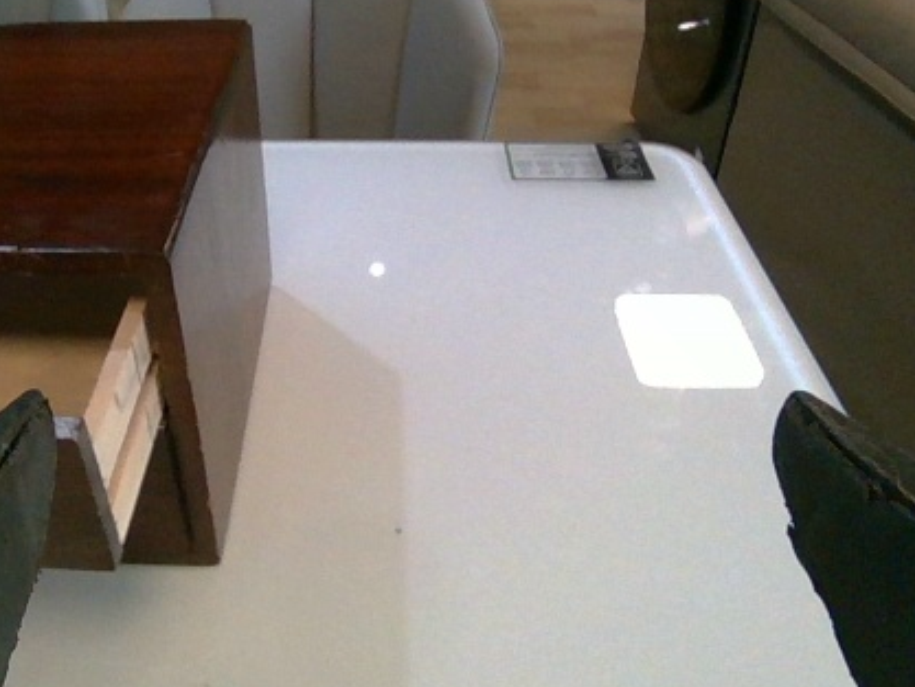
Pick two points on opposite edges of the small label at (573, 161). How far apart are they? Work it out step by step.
Real size: about 13.3 cm
Endpoints: (510, 163), (646, 160)
Apparent size = sqrt((646 - 510)^2 + (163 - 160)^2) = 136 px
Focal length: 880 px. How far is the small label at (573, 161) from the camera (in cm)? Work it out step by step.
Distance = focal length * real size / apparent size = 880 * 13.3 / 136 = 86.1 cm
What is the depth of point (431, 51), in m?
1.144
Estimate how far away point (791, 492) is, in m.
0.097
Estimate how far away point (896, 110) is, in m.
1.284
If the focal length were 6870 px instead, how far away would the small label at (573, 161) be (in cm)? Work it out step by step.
Distance = focal length * real size / apparent size = 6870 * 13.3 / 136 = 671.8 cm
